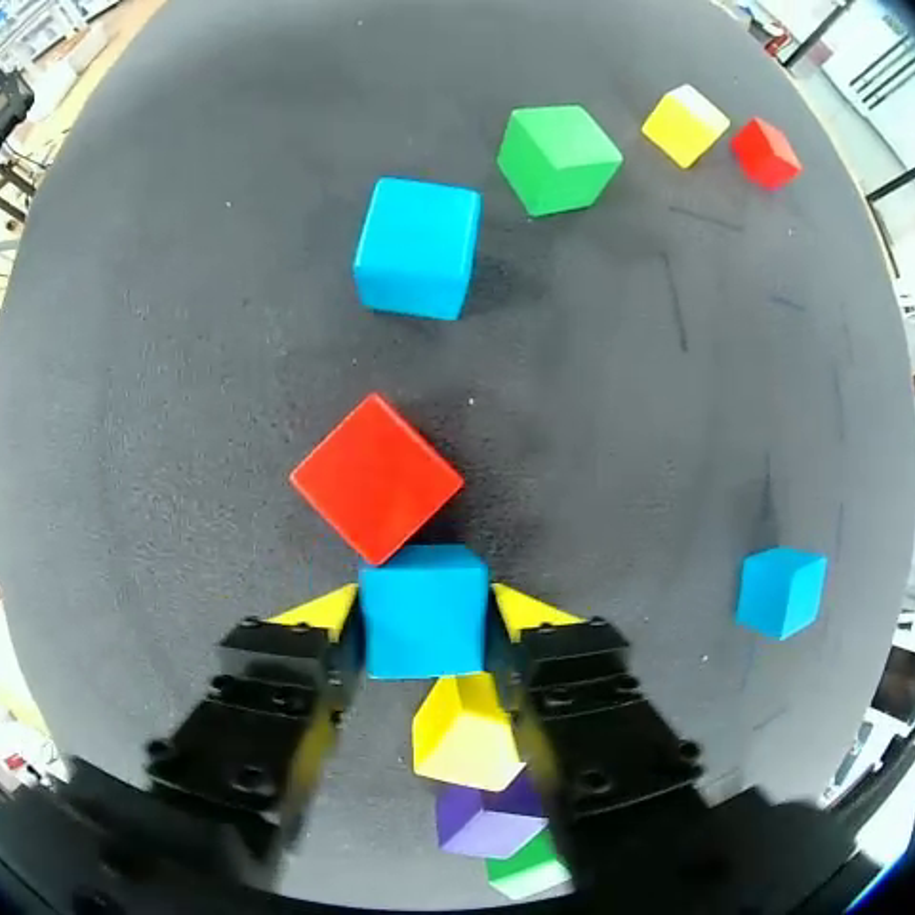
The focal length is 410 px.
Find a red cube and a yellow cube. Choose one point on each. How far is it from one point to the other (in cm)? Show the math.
Red cube: at (374, 479), depth ≈ 8.9 cm
Yellow cube: at (466, 729), depth ≈ 8.6 cm
Difference in the image plane ≈ 7.0 cm
Depth difference = 8.9 − 8.6 = 0.3 cm
Straight-line distance = √(difference in the image plane² + depth difference²) = √(7.0² + 0.3²) = 7.0 cm
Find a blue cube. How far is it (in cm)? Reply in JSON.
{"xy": [424, 607], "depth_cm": 8.7}
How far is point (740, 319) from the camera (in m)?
0.128
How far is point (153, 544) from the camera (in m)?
0.114
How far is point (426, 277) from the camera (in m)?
0.094
